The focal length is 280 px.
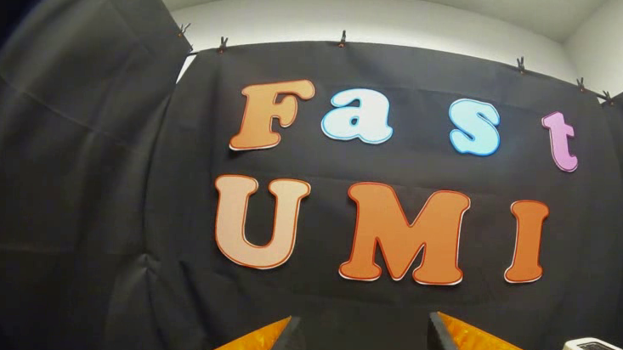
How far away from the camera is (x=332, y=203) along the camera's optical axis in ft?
2.529

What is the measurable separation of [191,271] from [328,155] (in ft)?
2.031

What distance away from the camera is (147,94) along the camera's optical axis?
2.845 ft

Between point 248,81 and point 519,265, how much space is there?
3.978ft

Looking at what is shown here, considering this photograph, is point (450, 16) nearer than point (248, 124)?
No

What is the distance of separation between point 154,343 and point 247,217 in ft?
1.949

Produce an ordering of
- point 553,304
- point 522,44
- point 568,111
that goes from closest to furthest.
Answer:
point 553,304 < point 568,111 < point 522,44

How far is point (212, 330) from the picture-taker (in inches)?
29.18

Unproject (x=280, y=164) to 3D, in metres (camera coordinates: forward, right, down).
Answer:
(0.847, -0.099, -0.038)

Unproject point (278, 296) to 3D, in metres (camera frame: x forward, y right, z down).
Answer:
(0.718, -0.110, 0.398)

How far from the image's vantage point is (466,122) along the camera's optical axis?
31.22 inches

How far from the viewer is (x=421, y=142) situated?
31.54 inches

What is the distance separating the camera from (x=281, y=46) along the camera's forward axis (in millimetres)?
1113

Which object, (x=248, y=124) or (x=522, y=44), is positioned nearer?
(x=248, y=124)

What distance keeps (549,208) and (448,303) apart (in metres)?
0.484

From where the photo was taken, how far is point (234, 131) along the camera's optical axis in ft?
3.048

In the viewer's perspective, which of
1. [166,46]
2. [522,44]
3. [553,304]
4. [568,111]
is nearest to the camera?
[553,304]

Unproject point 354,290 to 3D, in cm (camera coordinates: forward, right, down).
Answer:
(68.3, 11.1, 36.5)

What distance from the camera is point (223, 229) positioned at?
79.2 centimetres

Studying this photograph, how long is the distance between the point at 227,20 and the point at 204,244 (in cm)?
245.0

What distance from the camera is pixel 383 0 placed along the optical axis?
6.826 ft

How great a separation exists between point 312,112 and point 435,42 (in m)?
1.664
